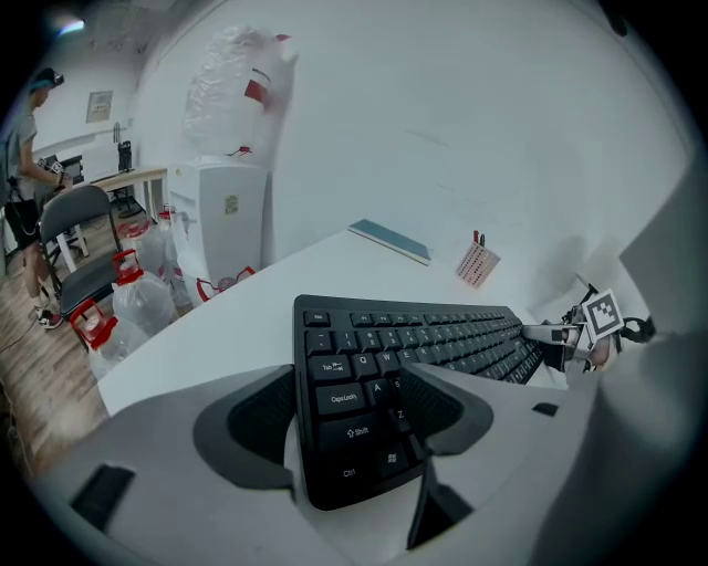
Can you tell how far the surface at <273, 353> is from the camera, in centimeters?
12.2 centimeters
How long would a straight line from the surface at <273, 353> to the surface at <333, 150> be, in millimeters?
584 millimeters
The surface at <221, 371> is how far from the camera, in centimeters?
9.5 centimeters
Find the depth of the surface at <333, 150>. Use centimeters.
45.3 centimeters
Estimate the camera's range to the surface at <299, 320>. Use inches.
4.3 inches
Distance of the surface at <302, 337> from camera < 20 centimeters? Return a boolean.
true
